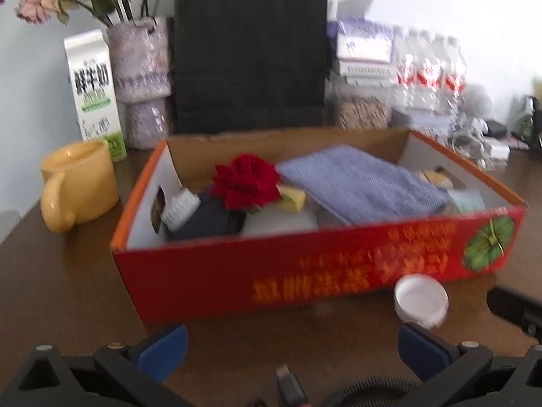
Which has the lower depth value, the blue-grey cloth or the box near (210, 277)?
[A] the box
[B] the blue-grey cloth
[A] the box
Give me the range from the camera to the red rose.
[A] 46.3 cm
[B] 14.2 cm
[C] 25.7 cm
[C] 25.7 cm
The red rose width?
[A] 50.0 cm
[B] 11.9 cm
[C] 24.4 cm
[D] 5.8 cm
[D] 5.8 cm
What's the range from the camera to the yellow mug?
[A] 20.3 cm
[B] 32.4 cm
[B] 32.4 cm
